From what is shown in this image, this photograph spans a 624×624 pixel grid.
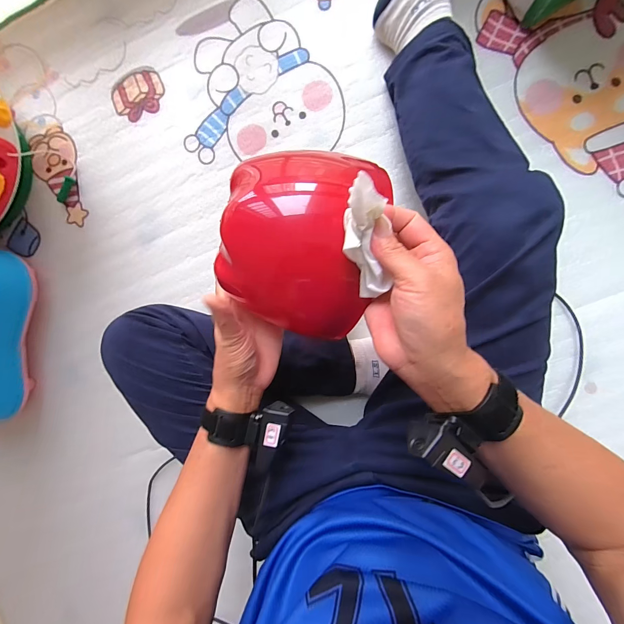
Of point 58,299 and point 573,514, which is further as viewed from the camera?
point 58,299

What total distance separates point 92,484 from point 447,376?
0.766 m

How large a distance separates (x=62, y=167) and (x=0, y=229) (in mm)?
175

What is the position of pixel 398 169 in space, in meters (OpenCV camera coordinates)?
(0.155, -0.253, 0.547)

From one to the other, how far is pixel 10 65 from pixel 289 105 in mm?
565

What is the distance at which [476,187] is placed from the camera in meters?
0.365

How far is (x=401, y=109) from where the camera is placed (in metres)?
0.495

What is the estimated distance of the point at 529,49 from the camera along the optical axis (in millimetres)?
521

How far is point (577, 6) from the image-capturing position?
507 millimetres

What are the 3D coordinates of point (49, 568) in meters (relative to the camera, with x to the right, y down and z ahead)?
(-0.546, 0.534, 0.639)

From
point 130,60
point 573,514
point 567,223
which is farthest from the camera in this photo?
point 130,60

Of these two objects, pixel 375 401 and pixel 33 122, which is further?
pixel 33 122

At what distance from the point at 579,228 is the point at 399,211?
0.459 meters

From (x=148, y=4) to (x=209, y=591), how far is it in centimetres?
92.2

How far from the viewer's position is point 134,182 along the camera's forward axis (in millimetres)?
600

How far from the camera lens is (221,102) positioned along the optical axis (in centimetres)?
57.4

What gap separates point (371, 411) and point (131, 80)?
75.3 centimetres

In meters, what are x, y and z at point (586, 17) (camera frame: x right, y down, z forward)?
(0.452, -0.485, 0.506)

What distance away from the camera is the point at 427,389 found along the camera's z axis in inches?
9.82

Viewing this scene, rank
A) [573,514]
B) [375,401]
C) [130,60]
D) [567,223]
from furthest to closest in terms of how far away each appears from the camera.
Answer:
[130,60] > [567,223] > [375,401] > [573,514]

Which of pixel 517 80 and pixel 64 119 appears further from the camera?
pixel 64 119

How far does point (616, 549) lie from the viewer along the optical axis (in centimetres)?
23.6

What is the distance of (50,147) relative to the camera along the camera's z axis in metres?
0.611
